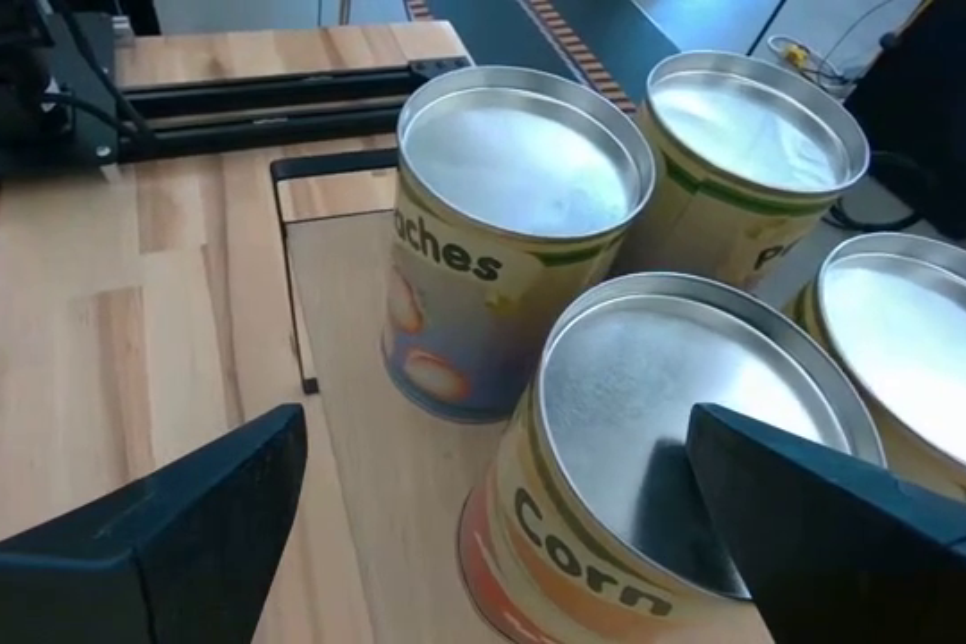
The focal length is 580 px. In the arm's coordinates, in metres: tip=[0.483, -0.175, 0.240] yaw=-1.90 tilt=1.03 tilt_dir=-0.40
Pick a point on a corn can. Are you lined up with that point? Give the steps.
Corn can: at (653, 467)
Where the gripper would land if lowered straight down: (503, 441)
Offset right in the picture ≈ 0.023 m
Offset up in the picture ≈ -0.010 m
Picture right, in the arm's axes = (cos(yaw), sin(yaw)) = (cos(-1.90), sin(-1.90)) = (-0.323, -0.946)
Picture up, in the arm's axes = (-sin(yaw), cos(yaw)) = (0.946, -0.323)
Move = offset right × picture right + offset up × picture up = 0.023 × (-0.323, -0.946) + (-0.010) × (0.946, -0.323) = (-0.017, -0.019) m
Goal = tip + move = (0.483, -0.175) + (-0.017, -0.019) = (0.466, -0.194) m
Length of the move = √((-0.017)² + (-0.019)²) = 0.025 m
Lined up (within 0.02 m)? 0.025 ≥ 0.02, so no
